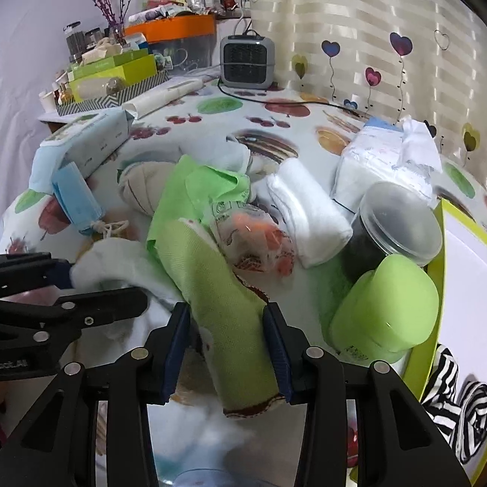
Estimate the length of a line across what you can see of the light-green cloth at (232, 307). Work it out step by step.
Actual size ≈ 3.3 cm
Opposite edges: (196, 323), (258, 297)
Size in pixels = sqrt((258 - 196)^2 + (323 - 297)^2) = 67 px
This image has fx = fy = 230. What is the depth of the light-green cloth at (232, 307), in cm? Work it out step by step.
Depth = focal length * actual size / size in pixels = 230 * 3.3 / 67 = 11.3 cm
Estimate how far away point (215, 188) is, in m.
0.17
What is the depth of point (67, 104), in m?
0.52
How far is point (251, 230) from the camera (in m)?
0.14
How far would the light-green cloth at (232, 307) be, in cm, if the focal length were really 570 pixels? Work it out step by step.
Depth = focal length * actual size / size in pixels = 570 * 3.3 / 67 = 28.1 cm
